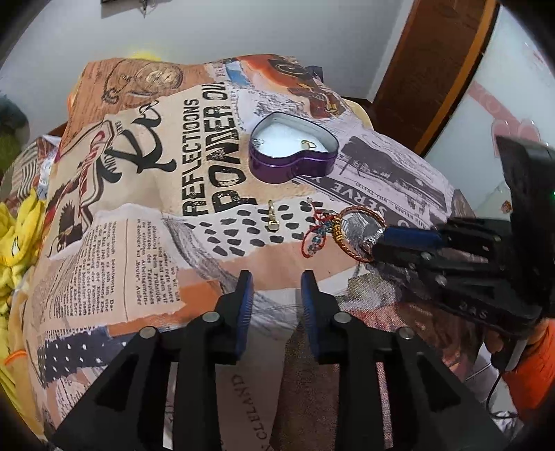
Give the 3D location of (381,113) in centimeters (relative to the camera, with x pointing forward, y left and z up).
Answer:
(178.2, -105.9, 111.9)

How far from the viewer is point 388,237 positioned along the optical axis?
168mm

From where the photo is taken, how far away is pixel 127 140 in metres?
0.195

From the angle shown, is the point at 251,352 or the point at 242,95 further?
the point at 242,95

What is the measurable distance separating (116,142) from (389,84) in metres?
2.252

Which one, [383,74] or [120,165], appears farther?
[383,74]

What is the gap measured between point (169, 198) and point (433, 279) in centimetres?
21.8

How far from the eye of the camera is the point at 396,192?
228 millimetres

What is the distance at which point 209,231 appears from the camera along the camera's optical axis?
16.5 centimetres

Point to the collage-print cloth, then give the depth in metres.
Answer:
(139, 243), 0.125 metres

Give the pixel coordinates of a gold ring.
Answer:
[273,218]

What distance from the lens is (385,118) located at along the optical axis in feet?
5.745

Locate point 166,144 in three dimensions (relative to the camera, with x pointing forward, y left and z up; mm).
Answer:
(221, 136, 97)

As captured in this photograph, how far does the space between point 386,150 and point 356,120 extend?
0.360 ft

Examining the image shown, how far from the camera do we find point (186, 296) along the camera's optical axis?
111 millimetres

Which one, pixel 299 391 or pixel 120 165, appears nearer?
pixel 299 391

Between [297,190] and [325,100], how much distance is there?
32.0 centimetres

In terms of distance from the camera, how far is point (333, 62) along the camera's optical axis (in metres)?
1.372

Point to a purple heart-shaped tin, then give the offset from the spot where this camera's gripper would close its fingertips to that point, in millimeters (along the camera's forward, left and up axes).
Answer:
[291, 163], offset (79, -14, 95)

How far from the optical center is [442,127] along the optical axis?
84.2 cm
